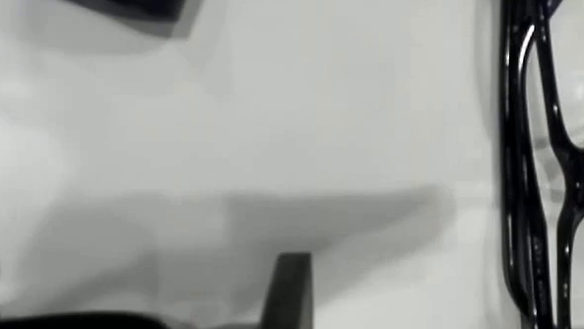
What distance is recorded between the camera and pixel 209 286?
0.726ft

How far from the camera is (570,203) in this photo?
21.9 centimetres

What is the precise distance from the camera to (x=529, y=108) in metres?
0.22

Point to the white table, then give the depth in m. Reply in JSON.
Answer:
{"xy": [363, 69], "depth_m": 0.214}

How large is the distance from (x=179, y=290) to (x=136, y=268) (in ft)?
0.05

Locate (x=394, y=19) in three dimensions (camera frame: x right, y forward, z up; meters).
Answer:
(0.030, 0.212, 0.042)

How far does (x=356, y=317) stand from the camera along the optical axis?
0.737ft

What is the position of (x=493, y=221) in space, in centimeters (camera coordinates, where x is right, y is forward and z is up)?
(6.4, 22.2, -1.8)

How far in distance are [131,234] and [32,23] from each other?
0.06m

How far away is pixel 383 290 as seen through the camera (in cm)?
22.4

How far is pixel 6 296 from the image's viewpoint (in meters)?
0.22

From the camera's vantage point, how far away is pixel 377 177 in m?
0.22

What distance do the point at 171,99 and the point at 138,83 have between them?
0.033ft

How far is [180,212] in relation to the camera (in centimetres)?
21.8

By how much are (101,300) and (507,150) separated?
0.13 metres

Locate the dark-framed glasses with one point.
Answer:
(576, 172)
